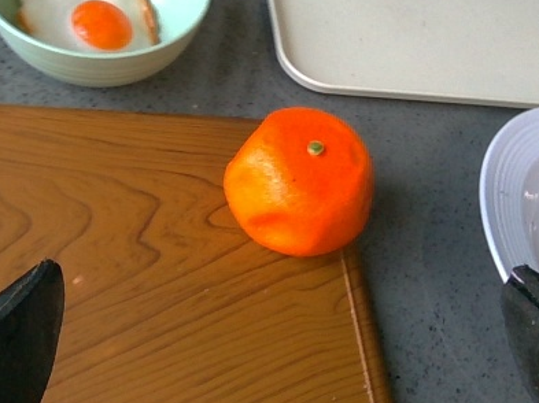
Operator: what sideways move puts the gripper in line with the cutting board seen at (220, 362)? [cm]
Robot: 1.3 centimeters left.
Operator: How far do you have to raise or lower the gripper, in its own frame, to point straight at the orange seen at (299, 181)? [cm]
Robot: 5.9 centimeters down.
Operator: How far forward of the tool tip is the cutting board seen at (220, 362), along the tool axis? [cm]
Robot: About 9.2 centimeters.
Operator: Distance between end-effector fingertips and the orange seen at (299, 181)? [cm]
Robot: About 14.5 centimeters.
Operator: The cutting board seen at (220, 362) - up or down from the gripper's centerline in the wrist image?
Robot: Down.
